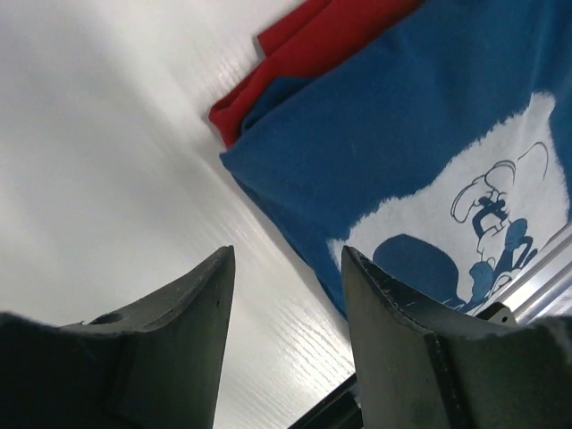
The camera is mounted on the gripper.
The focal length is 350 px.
Taking depth into account, what's the distance between the spot at [424, 266] and the shirt @ [420, 152]?
A: 0.038m
B: 0.072m
B
please estimate depth for the spot at [118, 321]
A: 0.162m
B: 0.034m
C: 0.074m
C
Tell which is farther away: the shirt @ [420, 152] or the spot at [387, 374].
A: the shirt @ [420, 152]
B: the spot at [387, 374]
A
From the spot at [118, 321], how far is the spot at [436, 117]?
A: 0.183m
B: 0.106m
A
what depth is the spot at [204, 298] at
A: 0.386m
B: 0.097m
C: 0.193m
B
Compute the depth difference, the spot at [424, 266] minus the spot at [33, 110].
A: 0.020m
B: 0.035m
B
